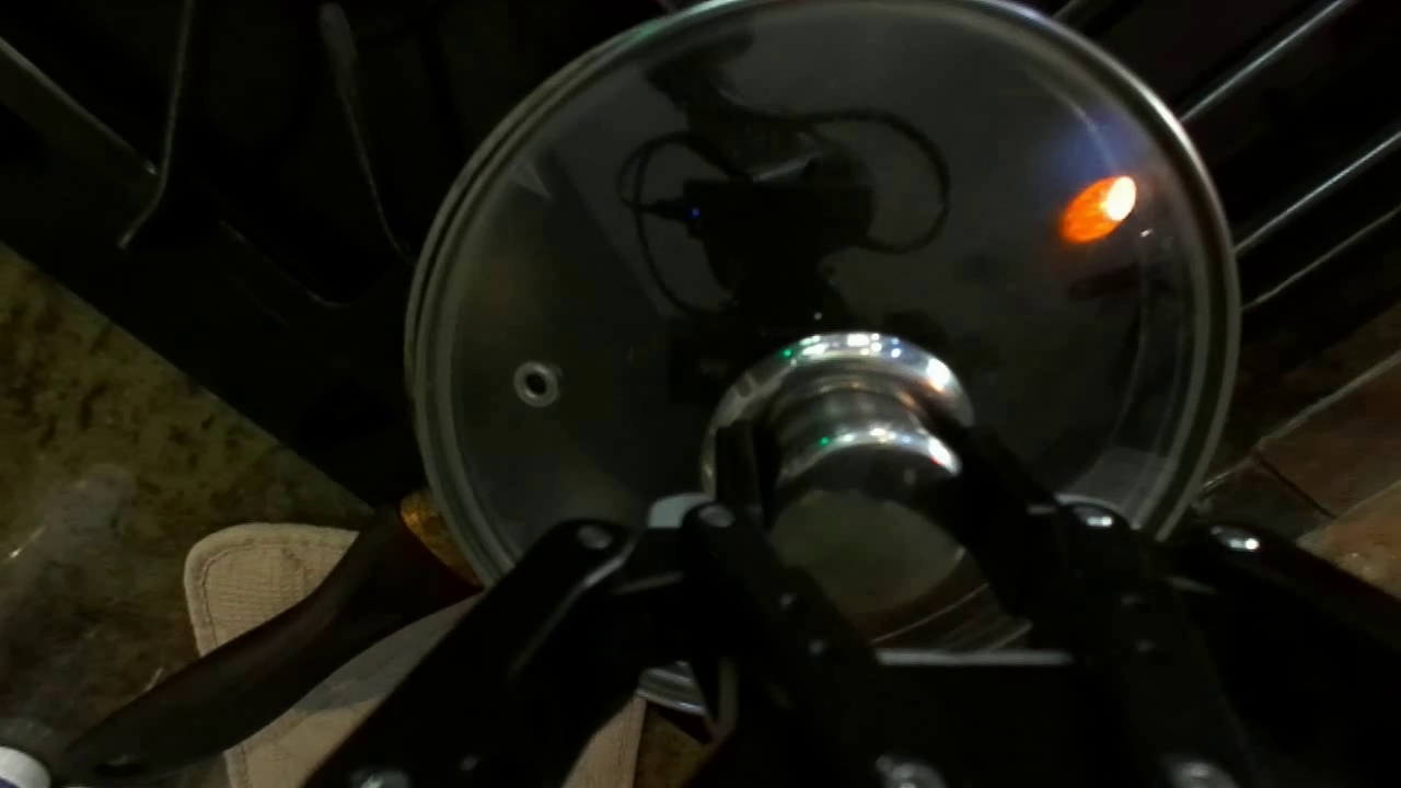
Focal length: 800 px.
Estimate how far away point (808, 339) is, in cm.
18.1
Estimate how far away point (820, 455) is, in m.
0.154
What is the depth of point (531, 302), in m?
0.185
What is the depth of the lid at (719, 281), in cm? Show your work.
Real size: about 18.4 cm
Endpoints: (412, 303), (1228, 247)
Size in pixels = sqrt((1228 - 412)^2 + (303 - 247)^2) = 818 px
Distance from the camera = focal length * real size / size in pixels = 800 * 18.4 / 818 = 18.0 cm
